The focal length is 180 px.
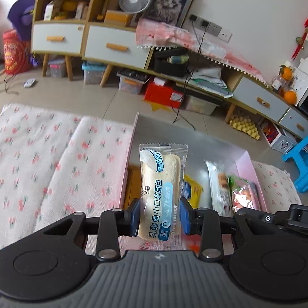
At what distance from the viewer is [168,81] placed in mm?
988

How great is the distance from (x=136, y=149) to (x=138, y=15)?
3.210 ft

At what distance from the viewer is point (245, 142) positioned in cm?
109.4

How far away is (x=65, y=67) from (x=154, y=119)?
97.3 cm

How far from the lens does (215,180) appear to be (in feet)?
0.929

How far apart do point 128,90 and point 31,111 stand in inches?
31.80

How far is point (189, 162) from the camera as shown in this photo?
32.8 centimetres

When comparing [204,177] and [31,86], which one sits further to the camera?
[31,86]

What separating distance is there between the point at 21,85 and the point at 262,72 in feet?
5.445

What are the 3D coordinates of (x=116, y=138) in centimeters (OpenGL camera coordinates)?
(-6.6, 2.6, -30.9)

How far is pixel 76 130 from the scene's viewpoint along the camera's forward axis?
29.5 cm

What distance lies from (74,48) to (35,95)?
0.346 m

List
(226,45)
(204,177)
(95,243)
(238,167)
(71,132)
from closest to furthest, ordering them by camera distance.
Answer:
(95,243)
(71,132)
(204,177)
(238,167)
(226,45)

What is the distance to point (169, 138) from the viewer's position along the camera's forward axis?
0.336m

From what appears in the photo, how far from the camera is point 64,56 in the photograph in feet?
2.922

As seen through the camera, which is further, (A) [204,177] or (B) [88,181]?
(A) [204,177]

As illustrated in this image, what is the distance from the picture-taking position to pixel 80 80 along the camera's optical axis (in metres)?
1.009

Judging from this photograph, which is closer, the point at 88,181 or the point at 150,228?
the point at 150,228

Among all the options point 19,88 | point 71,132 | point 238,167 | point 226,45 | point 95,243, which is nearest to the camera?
point 95,243

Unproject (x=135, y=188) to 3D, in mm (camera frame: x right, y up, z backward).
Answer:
(-25, -47, -238)

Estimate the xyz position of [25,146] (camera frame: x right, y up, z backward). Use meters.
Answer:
(-0.216, 0.014, -0.238)

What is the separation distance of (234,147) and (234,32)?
1.046 metres

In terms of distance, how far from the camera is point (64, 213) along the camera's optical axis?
0.197 metres
